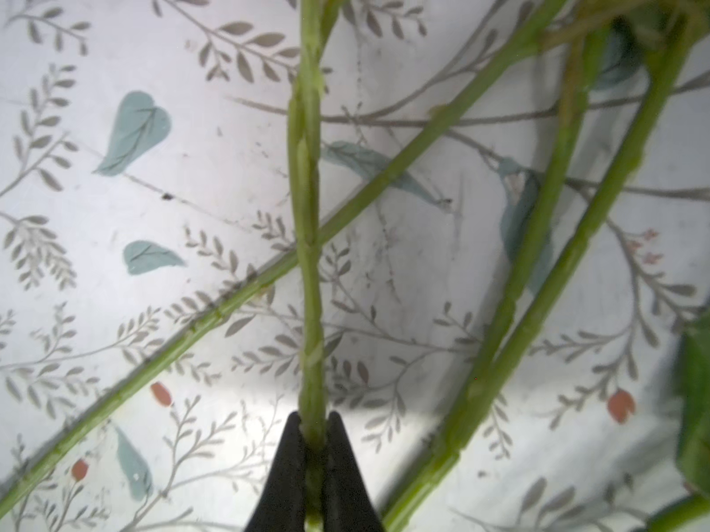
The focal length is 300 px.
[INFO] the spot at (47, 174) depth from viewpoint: 9 cm
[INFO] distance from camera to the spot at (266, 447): 11 cm
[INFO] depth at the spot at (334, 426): 8 cm
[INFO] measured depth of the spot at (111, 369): 10 cm
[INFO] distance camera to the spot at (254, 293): 10 cm
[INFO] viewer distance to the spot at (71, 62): 9 cm
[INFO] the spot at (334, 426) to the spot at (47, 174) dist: 13 cm
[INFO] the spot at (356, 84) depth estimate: 9 cm
